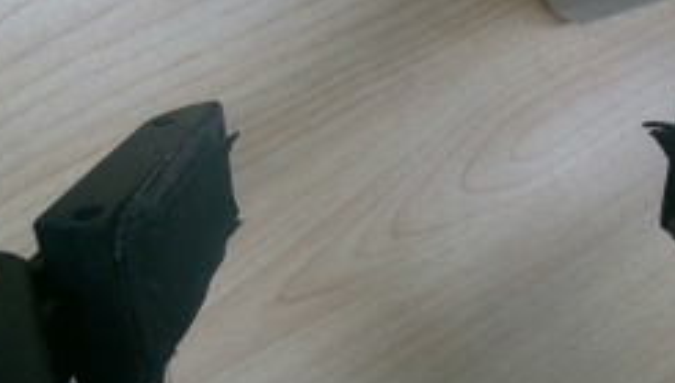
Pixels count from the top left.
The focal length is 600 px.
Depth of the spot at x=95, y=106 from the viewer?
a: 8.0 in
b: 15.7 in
a
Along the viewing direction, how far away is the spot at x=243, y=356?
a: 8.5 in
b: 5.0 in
a
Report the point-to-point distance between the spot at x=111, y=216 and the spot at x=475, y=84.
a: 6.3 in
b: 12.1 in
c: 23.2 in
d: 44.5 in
a
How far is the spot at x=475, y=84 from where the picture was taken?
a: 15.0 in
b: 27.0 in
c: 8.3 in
c
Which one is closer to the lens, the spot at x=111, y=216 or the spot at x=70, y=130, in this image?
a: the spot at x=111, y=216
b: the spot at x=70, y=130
a
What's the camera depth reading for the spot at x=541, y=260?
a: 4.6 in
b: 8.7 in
b
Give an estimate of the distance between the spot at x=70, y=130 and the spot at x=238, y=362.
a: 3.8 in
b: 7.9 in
a
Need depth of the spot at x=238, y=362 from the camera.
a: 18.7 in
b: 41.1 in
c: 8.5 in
c
